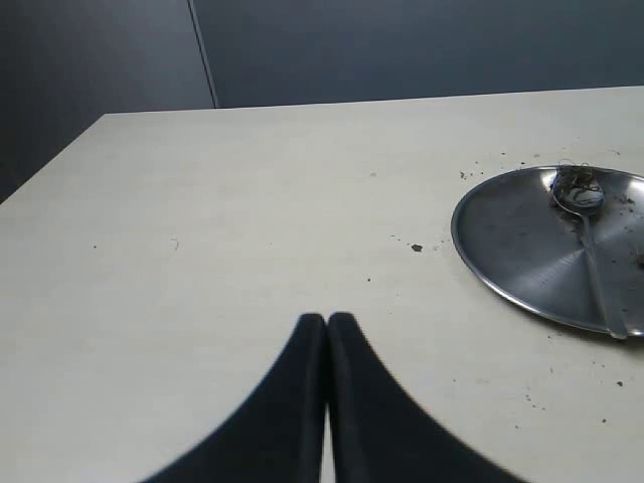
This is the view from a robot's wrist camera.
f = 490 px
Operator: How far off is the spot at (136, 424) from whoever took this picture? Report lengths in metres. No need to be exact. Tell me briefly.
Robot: 0.29 m or so.
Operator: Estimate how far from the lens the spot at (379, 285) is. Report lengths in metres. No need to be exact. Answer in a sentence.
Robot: It's 0.37 m away.
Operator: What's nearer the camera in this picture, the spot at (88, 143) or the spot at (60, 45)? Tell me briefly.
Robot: The spot at (88, 143), by the look of it.
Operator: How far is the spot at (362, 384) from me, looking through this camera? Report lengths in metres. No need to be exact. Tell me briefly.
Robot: Estimated at 0.08 m.
